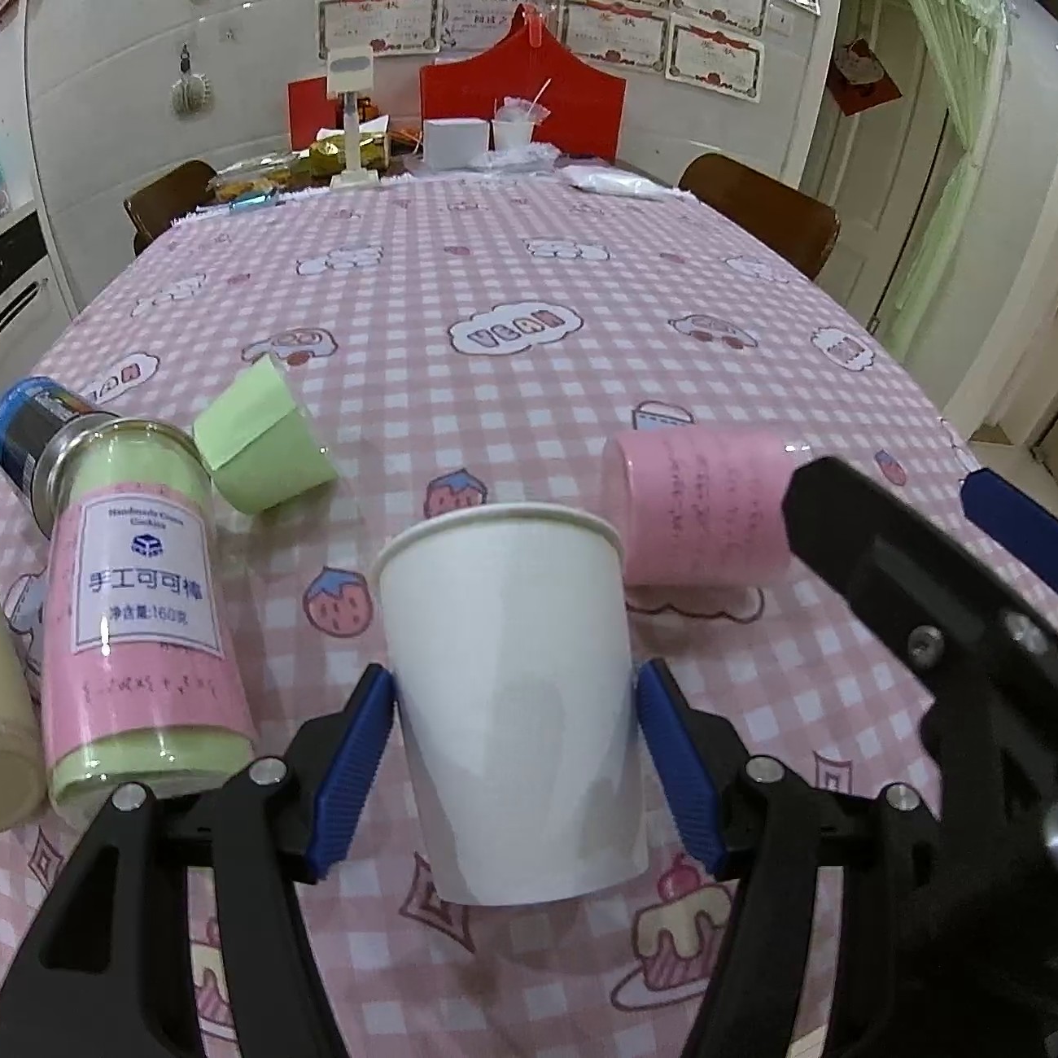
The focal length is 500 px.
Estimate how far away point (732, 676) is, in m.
0.171
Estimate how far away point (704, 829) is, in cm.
6.7
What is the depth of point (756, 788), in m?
0.067
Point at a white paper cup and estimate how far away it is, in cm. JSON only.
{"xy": [501, 604], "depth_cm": 10.4}
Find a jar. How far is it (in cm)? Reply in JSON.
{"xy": [144, 699], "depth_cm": 9.0}
